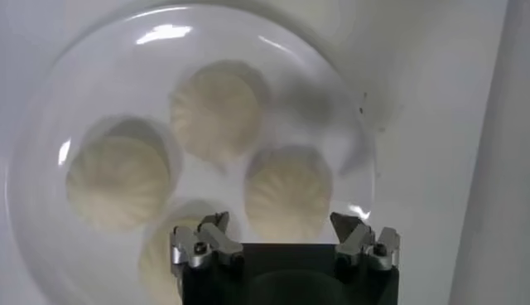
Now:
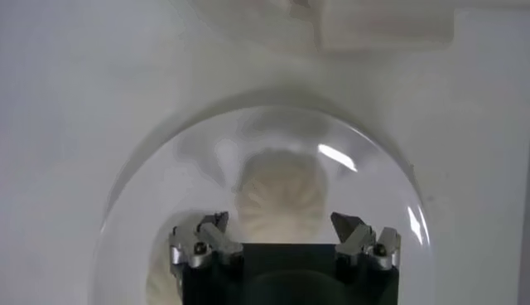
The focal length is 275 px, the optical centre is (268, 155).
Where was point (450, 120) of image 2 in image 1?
[410, 50]
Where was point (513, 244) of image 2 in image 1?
[462, 185]
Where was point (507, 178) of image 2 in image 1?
[463, 117]
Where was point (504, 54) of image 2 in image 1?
out of view
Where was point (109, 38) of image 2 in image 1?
out of view
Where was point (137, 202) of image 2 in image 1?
[62, 98]
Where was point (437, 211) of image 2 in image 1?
[387, 144]
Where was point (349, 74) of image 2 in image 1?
out of view
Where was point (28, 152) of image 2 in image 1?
out of view
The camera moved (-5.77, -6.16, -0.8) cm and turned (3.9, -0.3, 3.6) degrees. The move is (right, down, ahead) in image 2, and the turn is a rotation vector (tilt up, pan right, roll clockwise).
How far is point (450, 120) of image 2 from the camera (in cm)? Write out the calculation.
In image 1: (410, 50)
Lens distortion: small
Without the rotation = (410, 50) rotated by (-3.9, 0.3, -3.6) degrees = (402, 62)
Disparity in y = 62 - 120 = -58 px
Pixels from centre = 62 - 155 = -93 px
Depth = (focal length * move down - pixels from centre * move ahead) / disparity = (275 * (-6.16) - (-93) * (-0.8)) / (-58) = (-1694 - 74.4) / (-58) = -1768.4 / (-58) = 30.5 cm
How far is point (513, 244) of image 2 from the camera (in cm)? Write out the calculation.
In image 1: (462, 185)
Lens distortion: small
Without the rotation = (462, 185) rotated by (-3.9, 0.3, -3.6) degrees = (468, 192)
Disparity in y = 192 - 244 = -52 px
Pixels from centre = 192 - 155 = 37 px
Depth = (focal length * move down - pixels from centre * move ahead) / disparity = (275 * (-6.16) - 37 * (-0.8)) / (-52) = (-1694 - (-29.6)) / (-52) = -1664.4 / (-52) = 32.0 cm
